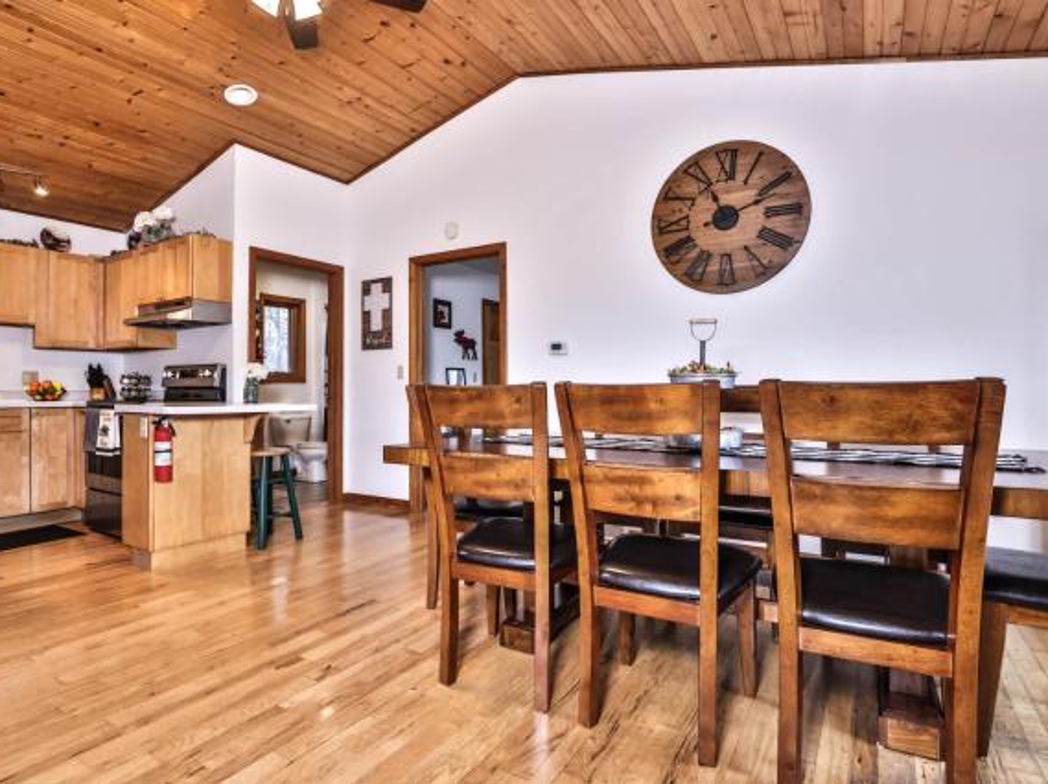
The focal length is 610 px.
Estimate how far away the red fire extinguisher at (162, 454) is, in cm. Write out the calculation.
Endpoints: (164, 416), (164, 483)
Actual span ≈ 34.9 cm
Span in pixels = 483 - 416 = 67 px
Distance = focal length * actual span / span in pixels = 610 * 34.9 / 67 = 317.7 cm
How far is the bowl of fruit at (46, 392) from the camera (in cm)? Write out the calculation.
Endpoints: (25, 391), (67, 391)
Actual span ≈ 31.0 cm
Span in pixels = 67 - 25 = 42 px
Distance = focal length * actual span / span in pixels = 610 * 31.0 / 42 = 450.2 cm
